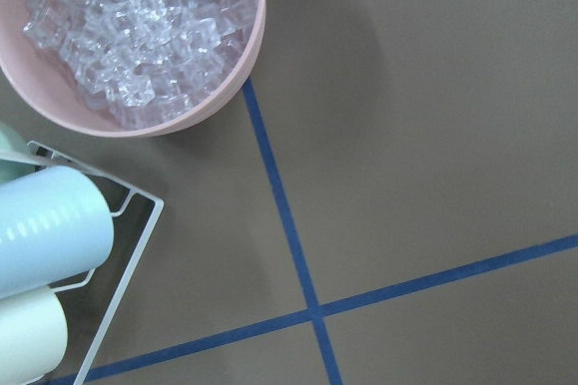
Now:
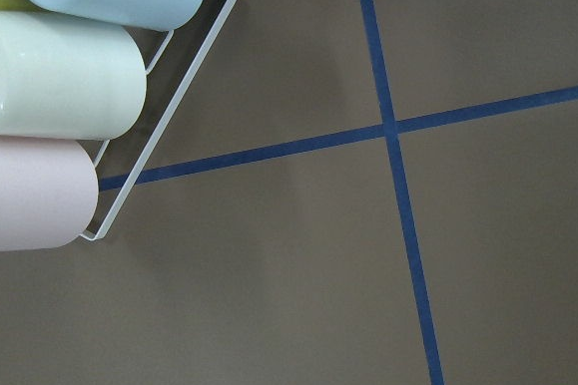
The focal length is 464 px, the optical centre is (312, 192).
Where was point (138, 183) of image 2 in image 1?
[86, 381]
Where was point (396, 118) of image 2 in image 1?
[320, 302]
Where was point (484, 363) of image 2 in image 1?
out of view
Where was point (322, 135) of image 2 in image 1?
[253, 323]
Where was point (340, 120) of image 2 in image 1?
[268, 308]
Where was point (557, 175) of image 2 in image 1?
[479, 346]
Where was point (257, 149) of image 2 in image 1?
[193, 341]
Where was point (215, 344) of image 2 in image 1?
out of view
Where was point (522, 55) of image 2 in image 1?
[431, 234]
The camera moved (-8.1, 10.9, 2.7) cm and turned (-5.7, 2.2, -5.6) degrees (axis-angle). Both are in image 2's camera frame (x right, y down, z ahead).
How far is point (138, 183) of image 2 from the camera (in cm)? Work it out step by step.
Same point in image 1: (86, 381)
Lens distortion: small
Without the rotation = (86, 381) rotated by (5.7, -2.2, 5.6) degrees = (56, 309)
Parallax in y = 309 - 183 = 126 px
Pixels from centre = 309 - 192 = 117 px
Depth = (focal length * move down - pixels from centre * move ahead) / parallax = (464 * 10.9 - 117 * 2.7) / 126 = (5057.6 - 315.9) / 126 = 4741.7 / 126 = 37.6 cm
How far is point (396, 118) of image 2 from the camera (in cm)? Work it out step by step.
Same point in image 1: (320, 302)
Lens distortion: small
Without the rotation = (320, 302) rotated by (5.7, -2.2, 5.6) degrees = (294, 254)
Parallax in y = 254 - 118 = 136 px
Pixels from centre = 254 - 192 = 62 px
Depth = (focal length * move down - pixels from centre * move ahead) / parallax = (464 * 10.9 - 62 * 2.7) / 136 = (5057.6 - 167.4) / 136 = 4890.2 / 136 = 36.0 cm
